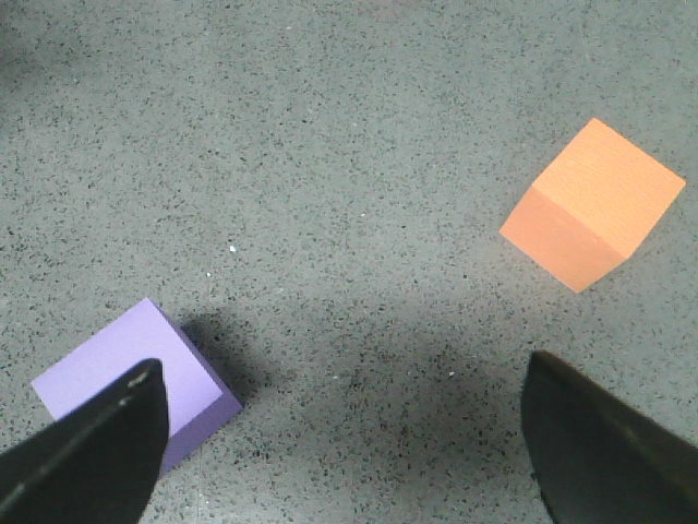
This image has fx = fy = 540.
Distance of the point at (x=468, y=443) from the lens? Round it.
29 centimetres

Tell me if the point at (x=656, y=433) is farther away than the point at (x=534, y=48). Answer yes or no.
no

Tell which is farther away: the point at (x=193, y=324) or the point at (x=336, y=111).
the point at (x=336, y=111)

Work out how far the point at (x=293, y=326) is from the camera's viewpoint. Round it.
31 centimetres

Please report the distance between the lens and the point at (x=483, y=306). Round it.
32 centimetres

